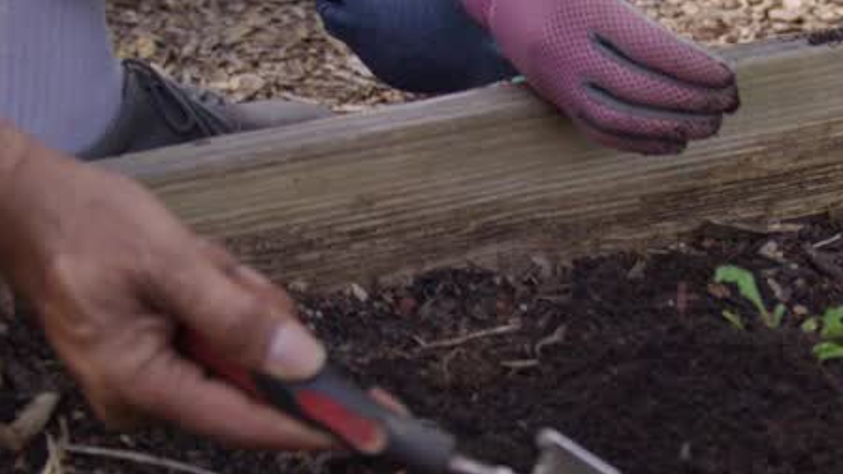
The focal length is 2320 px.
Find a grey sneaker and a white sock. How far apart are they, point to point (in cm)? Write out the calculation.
Grey sneaker: pixel (185, 113), depth ≈ 163.9 cm
White sock: pixel (46, 59), depth ≈ 156.8 cm
Difference in the image plane ≈ 8.9 cm
Depth difference = 163.9 − 156.8 = 7.1 cm
Straight-line distance = √(difference in the image plane² + depth difference²) = √(8.9² + 7.1²) = 11.4 cm
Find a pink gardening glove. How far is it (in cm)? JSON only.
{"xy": [591, 27], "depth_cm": 136.8}
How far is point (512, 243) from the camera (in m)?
1.42
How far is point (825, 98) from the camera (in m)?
1.46
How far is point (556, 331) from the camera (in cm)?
135.6
